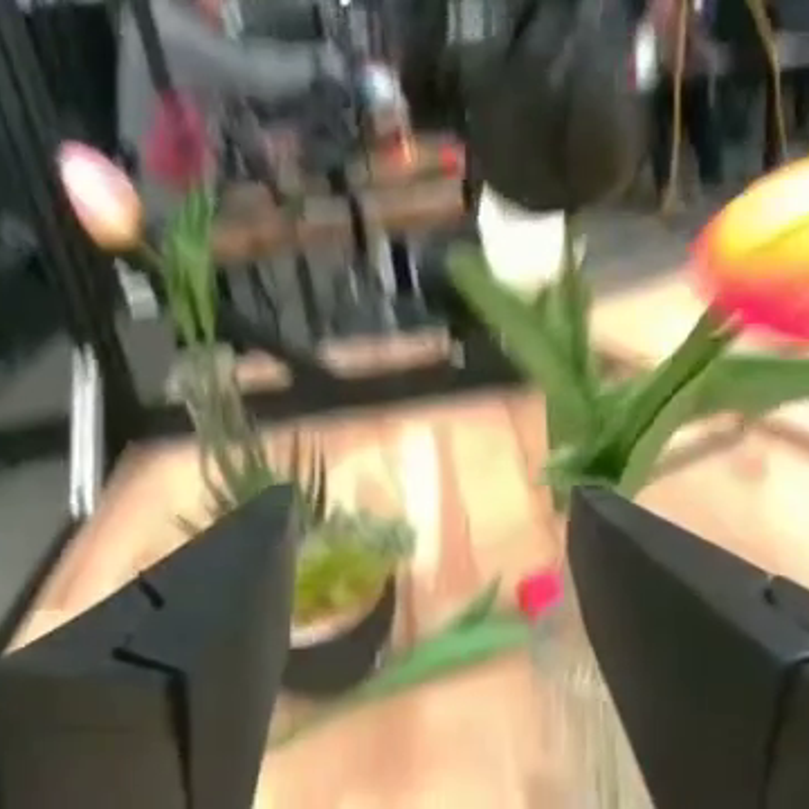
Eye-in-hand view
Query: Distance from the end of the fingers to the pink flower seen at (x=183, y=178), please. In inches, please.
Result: 13.5 in.
